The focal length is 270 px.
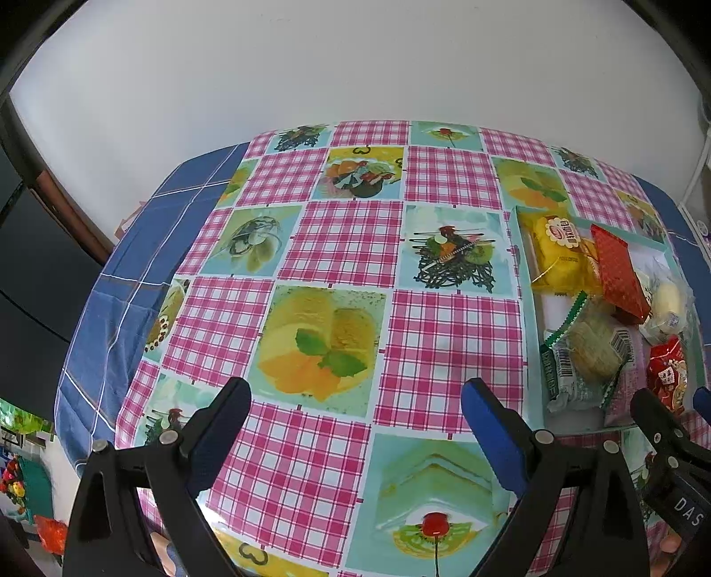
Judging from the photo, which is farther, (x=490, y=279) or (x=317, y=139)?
(x=317, y=139)

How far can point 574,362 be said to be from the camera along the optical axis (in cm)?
16.1

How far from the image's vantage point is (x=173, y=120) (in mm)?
436

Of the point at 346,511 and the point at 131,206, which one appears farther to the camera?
the point at 131,206

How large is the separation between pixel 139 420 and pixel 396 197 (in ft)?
1.336

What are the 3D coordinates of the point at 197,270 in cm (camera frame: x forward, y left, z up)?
(31.4, 20.5, 4.5)

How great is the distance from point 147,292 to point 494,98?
0.627 metres

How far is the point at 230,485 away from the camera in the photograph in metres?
0.176

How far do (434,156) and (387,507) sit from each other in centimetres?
41.4

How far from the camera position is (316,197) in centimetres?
33.6

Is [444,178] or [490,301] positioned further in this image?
[444,178]

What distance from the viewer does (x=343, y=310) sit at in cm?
25.2

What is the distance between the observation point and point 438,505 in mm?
152

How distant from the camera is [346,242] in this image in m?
0.293

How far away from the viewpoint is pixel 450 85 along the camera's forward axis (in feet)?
1.037

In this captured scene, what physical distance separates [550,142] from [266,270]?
0.523 metres

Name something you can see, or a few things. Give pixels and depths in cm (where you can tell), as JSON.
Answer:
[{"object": "wall", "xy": [356, 58]}, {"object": "glossy tablecloth", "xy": [338, 249], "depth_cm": 29.0}]

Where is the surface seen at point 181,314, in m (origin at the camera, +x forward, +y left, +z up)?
(0.285, 0.210, -0.011)
